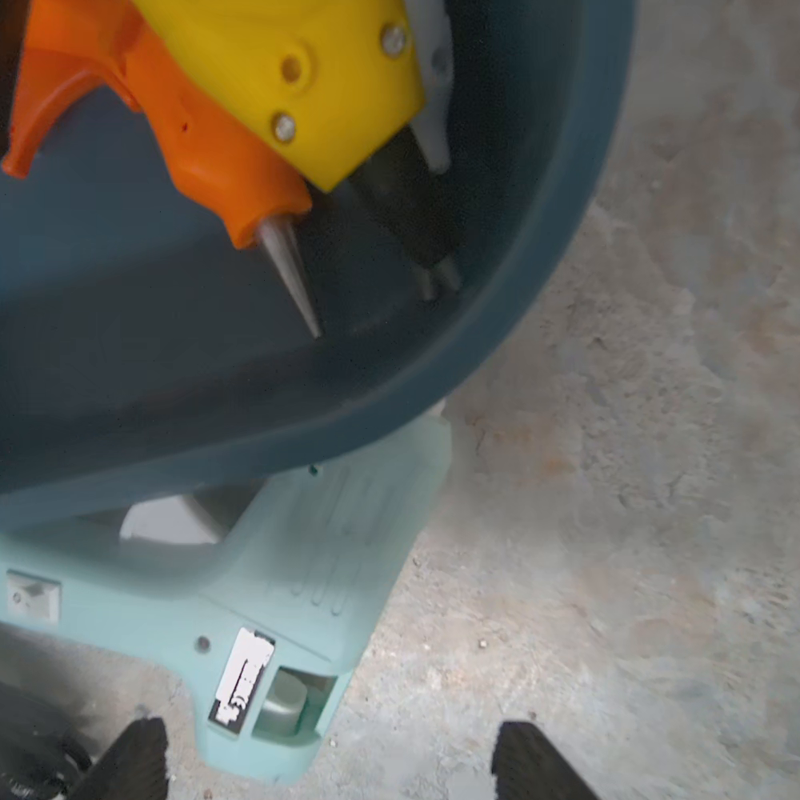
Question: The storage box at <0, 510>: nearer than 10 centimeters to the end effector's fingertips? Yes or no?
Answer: Yes.

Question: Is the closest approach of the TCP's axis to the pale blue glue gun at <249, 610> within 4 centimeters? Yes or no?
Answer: Yes.

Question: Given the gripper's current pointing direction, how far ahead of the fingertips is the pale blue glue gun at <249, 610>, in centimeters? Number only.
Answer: 3.8

